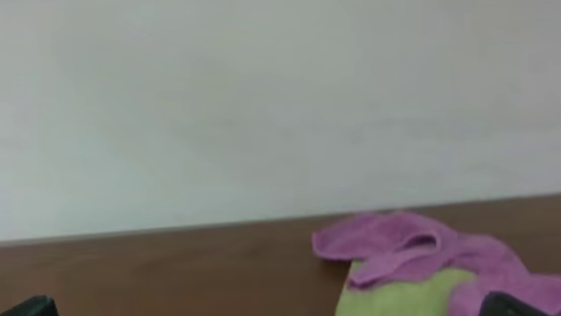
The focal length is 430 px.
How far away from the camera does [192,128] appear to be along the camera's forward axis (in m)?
0.62

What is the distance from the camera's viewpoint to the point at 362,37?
59.5cm

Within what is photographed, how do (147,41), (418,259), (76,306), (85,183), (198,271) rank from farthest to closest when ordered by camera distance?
(85,183) > (147,41) > (198,271) > (76,306) > (418,259)

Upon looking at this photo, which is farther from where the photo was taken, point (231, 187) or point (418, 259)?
point (231, 187)

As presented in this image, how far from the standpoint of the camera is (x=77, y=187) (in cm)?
63.1

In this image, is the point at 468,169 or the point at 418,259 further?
the point at 468,169

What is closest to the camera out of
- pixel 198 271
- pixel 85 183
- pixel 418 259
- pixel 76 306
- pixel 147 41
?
pixel 418 259

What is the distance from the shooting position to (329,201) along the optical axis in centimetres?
65.7

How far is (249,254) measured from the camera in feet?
1.84

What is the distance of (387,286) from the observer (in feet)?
1.40

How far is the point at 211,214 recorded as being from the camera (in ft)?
2.14

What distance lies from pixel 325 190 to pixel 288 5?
268 millimetres

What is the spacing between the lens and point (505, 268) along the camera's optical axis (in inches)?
17.75

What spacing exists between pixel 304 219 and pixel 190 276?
20.0 cm

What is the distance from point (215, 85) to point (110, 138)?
17.2 cm

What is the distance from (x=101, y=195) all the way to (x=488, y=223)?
0.56 metres

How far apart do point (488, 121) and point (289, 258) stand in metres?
0.35

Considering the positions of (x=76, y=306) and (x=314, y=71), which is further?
(x=314, y=71)

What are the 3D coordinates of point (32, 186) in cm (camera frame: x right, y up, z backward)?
(-37.3, -4.3, -62.7)

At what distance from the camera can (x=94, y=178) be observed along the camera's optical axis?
628 mm

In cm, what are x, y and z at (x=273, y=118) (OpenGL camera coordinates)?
(-1.0, 5.6, -61.9)

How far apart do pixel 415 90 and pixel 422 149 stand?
8.7 cm

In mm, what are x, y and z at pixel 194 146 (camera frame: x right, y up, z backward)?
(-126, 16, -623)
